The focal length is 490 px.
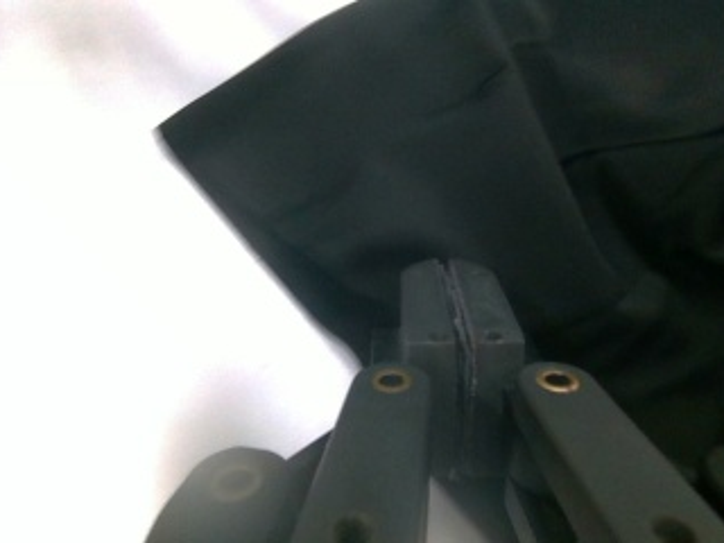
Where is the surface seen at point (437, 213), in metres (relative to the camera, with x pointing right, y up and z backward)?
(0.019, 0.014, -0.121)

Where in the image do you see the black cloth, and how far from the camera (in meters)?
(464, 145), 0.130 meters

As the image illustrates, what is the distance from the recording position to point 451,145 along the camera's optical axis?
0.131 m

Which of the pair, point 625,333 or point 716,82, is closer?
point 625,333

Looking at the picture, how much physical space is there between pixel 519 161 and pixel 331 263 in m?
0.055

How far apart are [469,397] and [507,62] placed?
10.9 cm

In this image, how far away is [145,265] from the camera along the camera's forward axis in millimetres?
136

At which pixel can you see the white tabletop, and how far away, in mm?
[66,281], 136 mm

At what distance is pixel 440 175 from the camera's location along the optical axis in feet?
0.417

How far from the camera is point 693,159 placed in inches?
4.82

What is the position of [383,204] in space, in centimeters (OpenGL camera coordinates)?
(0.6, 1.7, -12.3)

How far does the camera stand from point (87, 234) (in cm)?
14.3

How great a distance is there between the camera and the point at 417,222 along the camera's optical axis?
120 millimetres

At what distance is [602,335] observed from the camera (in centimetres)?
10.1

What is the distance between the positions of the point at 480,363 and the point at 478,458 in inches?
0.65

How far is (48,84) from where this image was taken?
174mm

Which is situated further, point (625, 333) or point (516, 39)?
point (516, 39)

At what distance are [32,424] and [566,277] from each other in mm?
128
